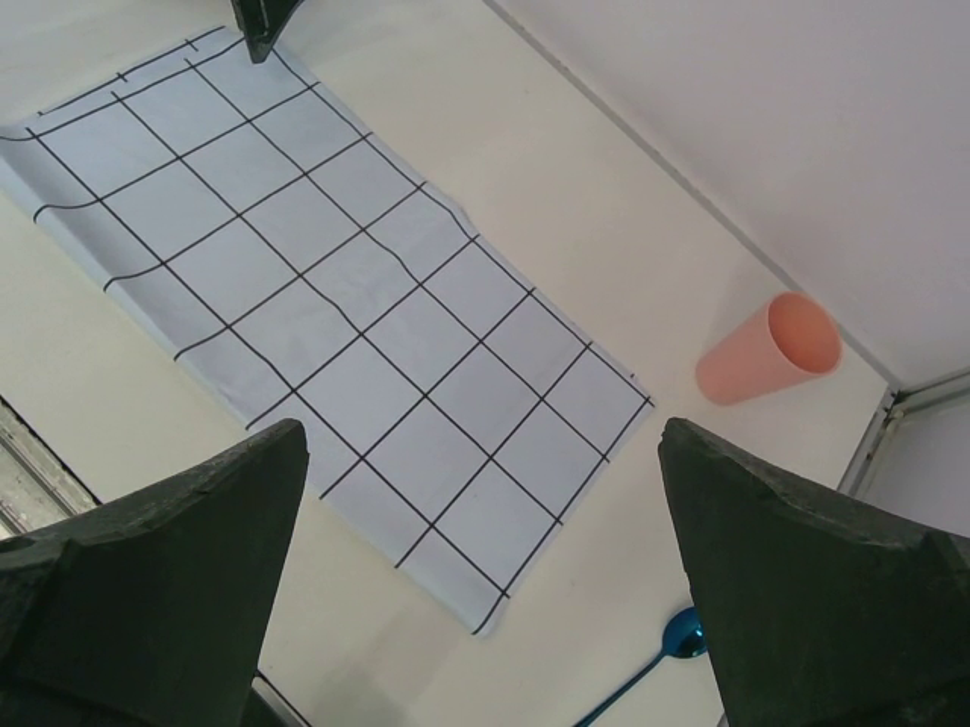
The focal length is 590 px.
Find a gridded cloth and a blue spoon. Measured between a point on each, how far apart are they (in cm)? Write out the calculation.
Gridded cloth: at (319, 283), depth ≈ 55.7 cm
Blue spoon: at (682, 642), depth ≈ 51.9 cm
Offset across the image ≈ 46.2 cm
Depth offset = 55.7 - 51.9 = 3.8 cm
Distance = √(offset across the image² + depth offset²) = √(46.2² + 3.8²) = 46.4 cm
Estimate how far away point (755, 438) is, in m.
0.649
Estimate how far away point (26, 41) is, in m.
0.559
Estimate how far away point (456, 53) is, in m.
0.732
